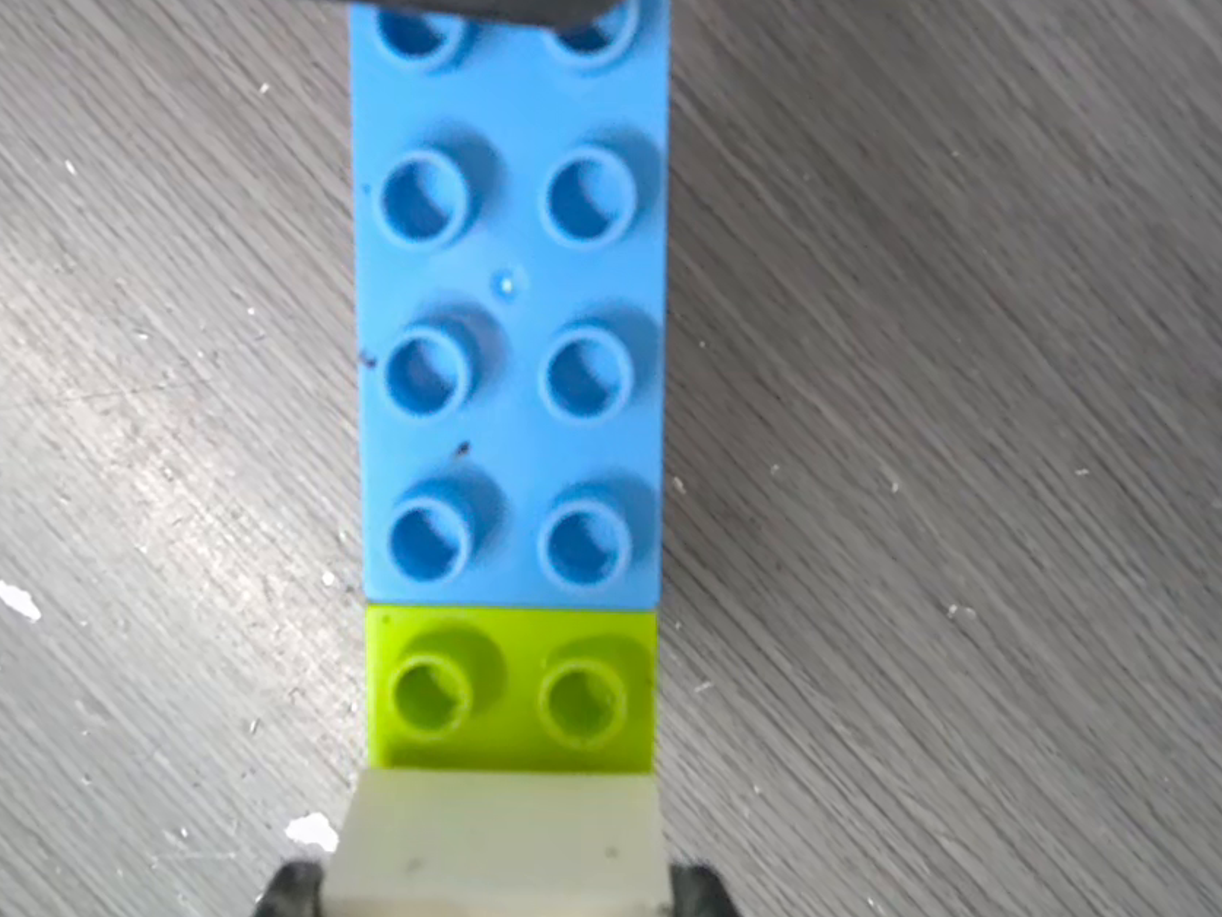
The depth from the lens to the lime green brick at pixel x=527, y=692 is 9.6 cm.
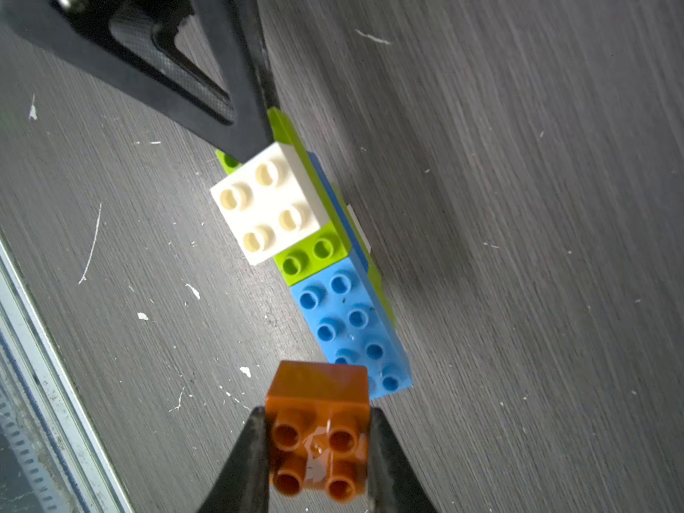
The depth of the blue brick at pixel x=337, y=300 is 12.0 cm.
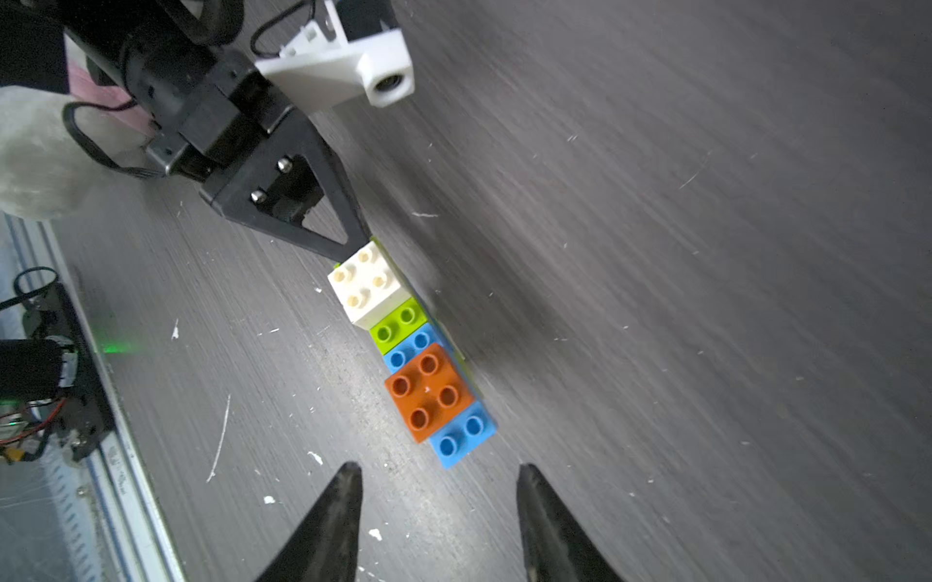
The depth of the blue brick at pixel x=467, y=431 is 15.3 cm.
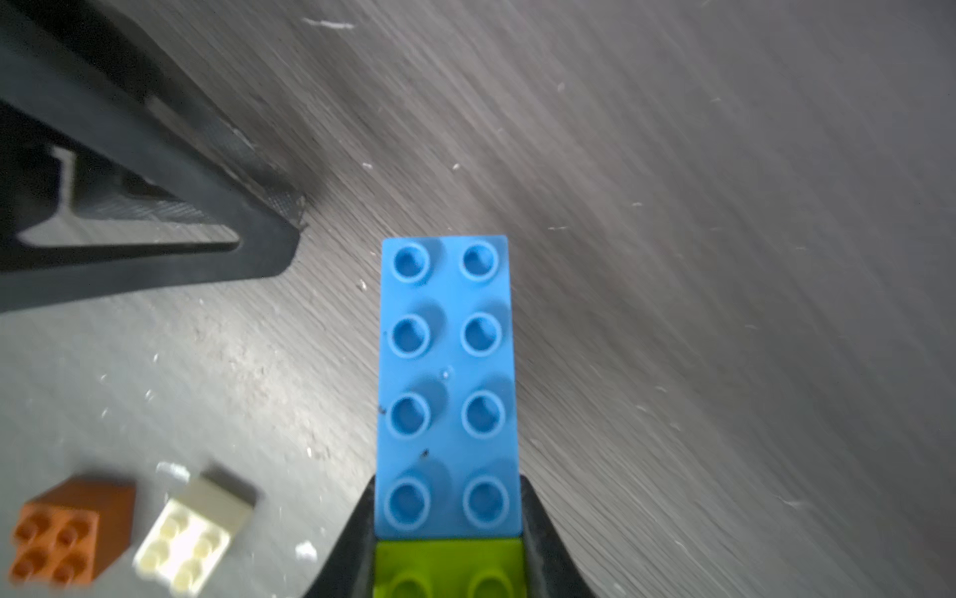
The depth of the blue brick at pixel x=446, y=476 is 7.3 cm.
